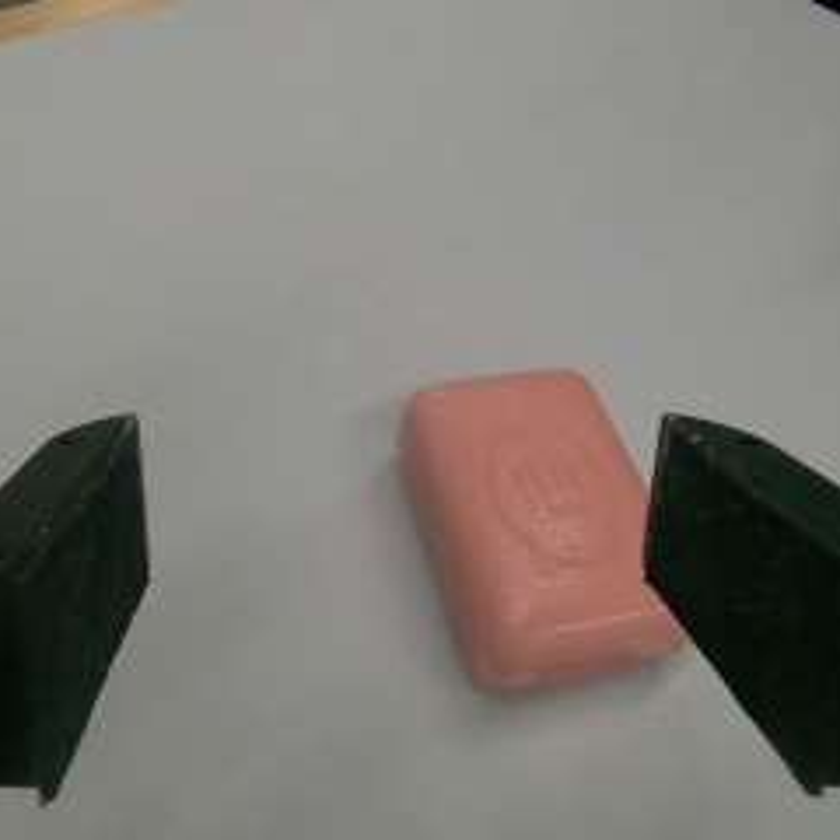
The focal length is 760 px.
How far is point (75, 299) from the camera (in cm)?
24.6
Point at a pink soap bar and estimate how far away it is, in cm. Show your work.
Pixel: (526, 484)
Opposite edges: (497, 380), (580, 672)
Apparent span = sqrt((580 - 497)^2 + (672 - 380)^2) = 304 px
Real span ≈ 7.4 cm
Distance = focal length * real span / apparent span = 760 * 7.4 / 304 = 18.5 cm
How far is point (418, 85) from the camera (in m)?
0.34
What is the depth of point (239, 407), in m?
0.22
